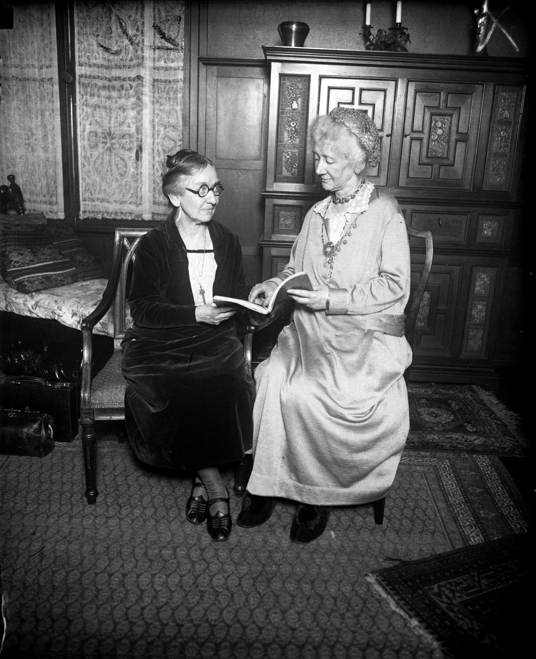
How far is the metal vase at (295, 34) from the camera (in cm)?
391.6
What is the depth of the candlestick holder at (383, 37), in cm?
399.2
